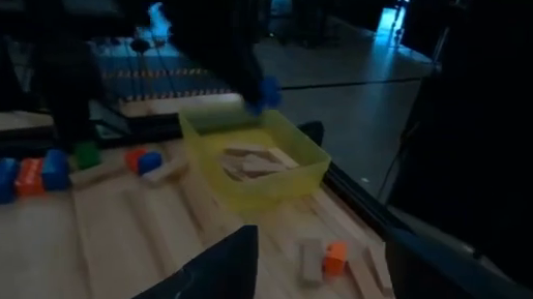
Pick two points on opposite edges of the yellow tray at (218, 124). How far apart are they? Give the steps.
Physical span: about 22.8 cm
Edges: (191, 163), (317, 145)
Apparent span = sqrt((317 - 191)^2 + (163 - 145)^2) = 127 px
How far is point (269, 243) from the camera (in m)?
0.480
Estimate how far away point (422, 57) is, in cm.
462.1
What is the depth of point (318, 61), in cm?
413.8
